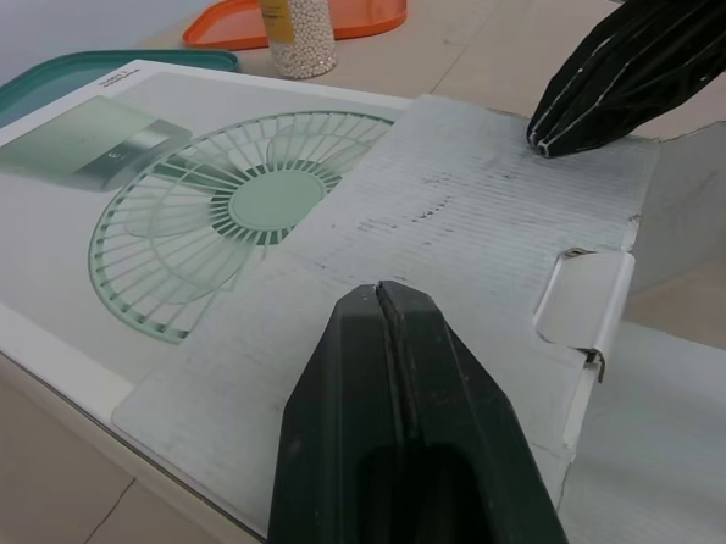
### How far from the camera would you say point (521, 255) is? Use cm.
12.1 centimetres

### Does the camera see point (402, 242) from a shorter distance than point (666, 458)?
yes

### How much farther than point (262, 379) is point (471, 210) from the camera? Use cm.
3.6 centimetres

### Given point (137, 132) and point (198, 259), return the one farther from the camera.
point (137, 132)

